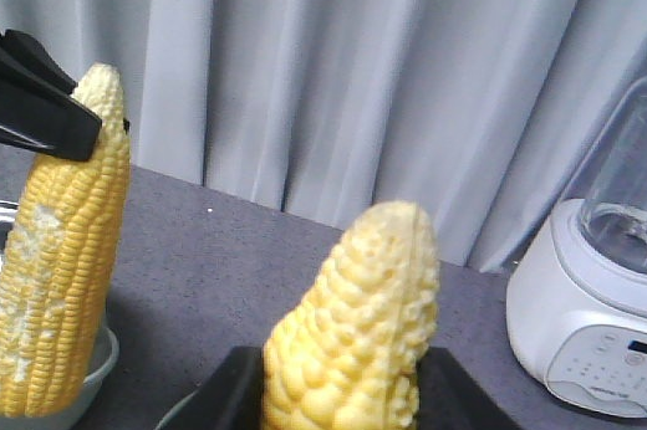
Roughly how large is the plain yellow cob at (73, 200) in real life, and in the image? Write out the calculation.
True span ≈ 17.6 cm
Edges: (18, 415), (109, 66)
Apparent span = sqrt((109 - 18)^2 + (415 - 66)^2) = 361 px
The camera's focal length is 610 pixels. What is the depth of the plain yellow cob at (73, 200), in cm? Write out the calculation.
Distance = focal length * true span / apparent span = 610 * 17.6 / 361 = 29.7 cm
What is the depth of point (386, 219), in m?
0.110
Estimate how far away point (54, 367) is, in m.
0.303
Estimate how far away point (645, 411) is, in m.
0.688
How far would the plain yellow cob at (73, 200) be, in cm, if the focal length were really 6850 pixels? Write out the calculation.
Distance = focal length * true span / apparent span = 6850 * 17.6 / 361 = 334.0 cm
